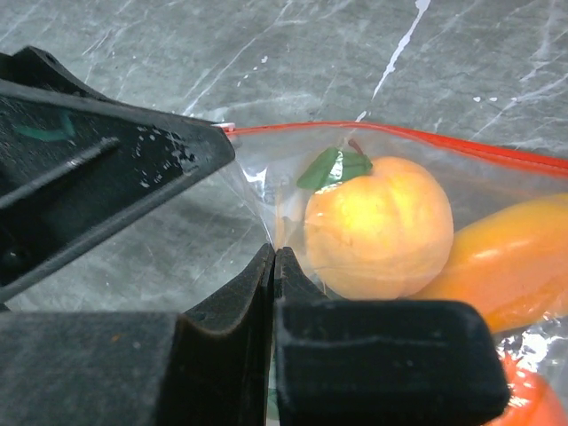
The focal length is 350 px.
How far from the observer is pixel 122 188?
111 millimetres

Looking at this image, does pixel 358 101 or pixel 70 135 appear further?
pixel 358 101

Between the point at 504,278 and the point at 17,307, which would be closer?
the point at 504,278

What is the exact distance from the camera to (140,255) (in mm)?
305

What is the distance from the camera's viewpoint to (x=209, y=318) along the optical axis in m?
0.08

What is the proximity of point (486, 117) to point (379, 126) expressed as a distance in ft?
0.25

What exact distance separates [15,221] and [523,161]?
28.2 centimetres

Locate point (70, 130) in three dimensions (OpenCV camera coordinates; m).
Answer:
(-0.067, -0.024, 0.105)

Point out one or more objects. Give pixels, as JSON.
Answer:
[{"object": "peach", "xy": [376, 227]}]

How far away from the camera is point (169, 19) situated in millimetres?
335

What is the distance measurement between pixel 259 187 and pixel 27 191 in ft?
0.61

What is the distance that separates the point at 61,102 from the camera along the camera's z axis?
101 mm

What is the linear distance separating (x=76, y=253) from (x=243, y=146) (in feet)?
0.65

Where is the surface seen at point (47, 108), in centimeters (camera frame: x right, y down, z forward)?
(-7.2, -3.0, 10.2)

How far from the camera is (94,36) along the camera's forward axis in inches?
14.05

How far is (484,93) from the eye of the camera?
0.827ft

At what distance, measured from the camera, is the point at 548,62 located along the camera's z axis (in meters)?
0.24
